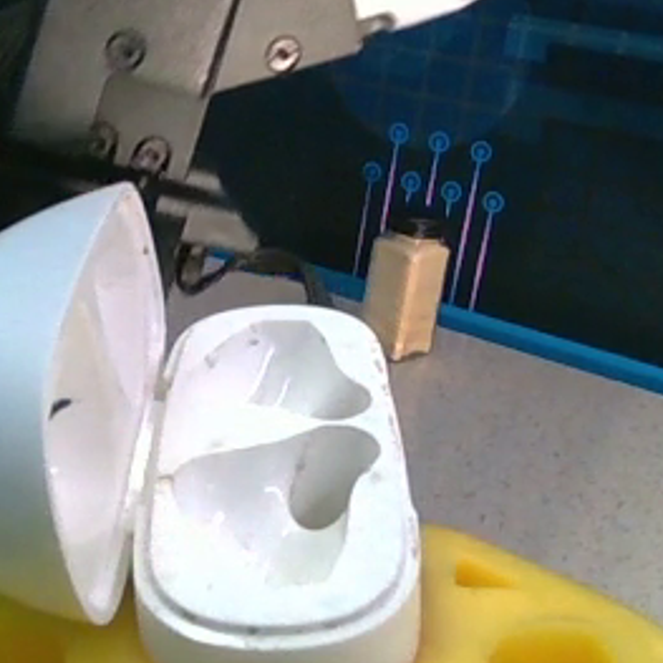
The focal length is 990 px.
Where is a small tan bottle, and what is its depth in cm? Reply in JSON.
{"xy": [407, 276], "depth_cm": 67.0}
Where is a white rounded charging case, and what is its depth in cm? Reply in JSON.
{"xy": [54, 452], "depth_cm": 6.4}
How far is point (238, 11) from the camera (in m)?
0.181
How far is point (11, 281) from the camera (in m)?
0.070
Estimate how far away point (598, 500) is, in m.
0.547
